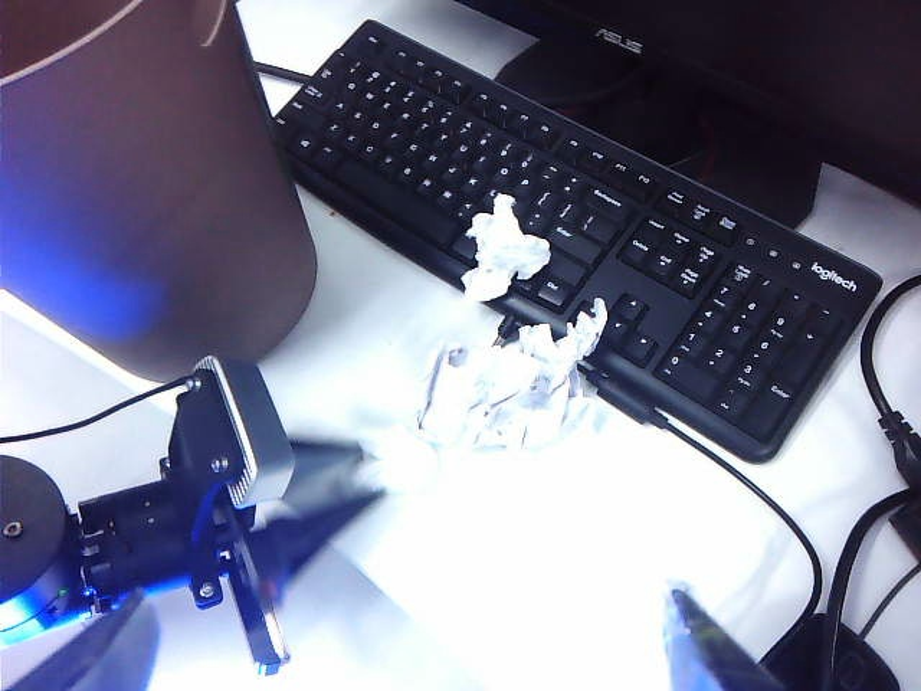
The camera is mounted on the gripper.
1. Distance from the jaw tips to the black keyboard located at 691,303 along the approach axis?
31.9 cm
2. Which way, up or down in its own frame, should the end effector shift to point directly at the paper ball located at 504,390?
Down
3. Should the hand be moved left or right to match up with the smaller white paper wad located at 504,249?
Right
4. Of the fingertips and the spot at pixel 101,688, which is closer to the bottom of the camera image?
The spot at pixel 101,688
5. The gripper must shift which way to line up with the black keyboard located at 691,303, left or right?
Right
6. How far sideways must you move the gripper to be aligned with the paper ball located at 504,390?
Right 2.6 cm
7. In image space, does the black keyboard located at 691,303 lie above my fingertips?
Yes
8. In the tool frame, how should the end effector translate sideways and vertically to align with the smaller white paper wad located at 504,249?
Right 2.5 cm, down 8.7 cm
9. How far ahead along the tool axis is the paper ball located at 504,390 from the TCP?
28.6 cm
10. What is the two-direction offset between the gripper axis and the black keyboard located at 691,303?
Right 14.7 cm, down 11.9 cm
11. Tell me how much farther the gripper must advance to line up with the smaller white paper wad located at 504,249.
33.0 cm
